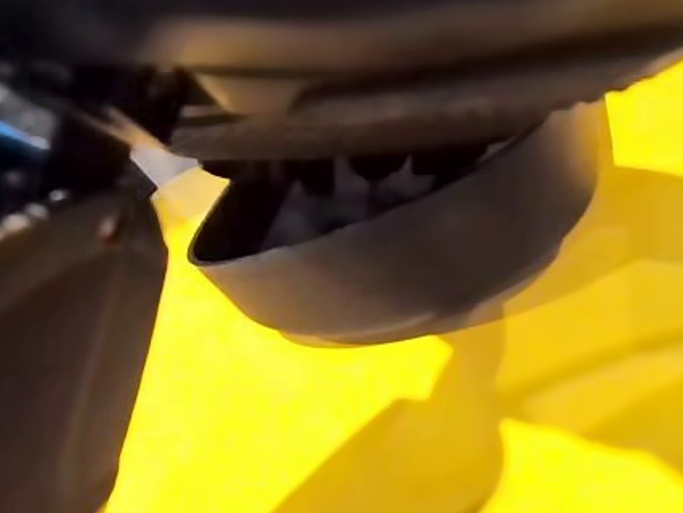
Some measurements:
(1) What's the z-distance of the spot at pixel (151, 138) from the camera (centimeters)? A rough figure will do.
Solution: 6
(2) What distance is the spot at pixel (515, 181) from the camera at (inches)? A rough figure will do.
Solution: 4
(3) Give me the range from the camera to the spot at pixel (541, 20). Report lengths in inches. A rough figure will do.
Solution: 2
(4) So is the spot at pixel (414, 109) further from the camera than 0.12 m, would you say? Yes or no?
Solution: No
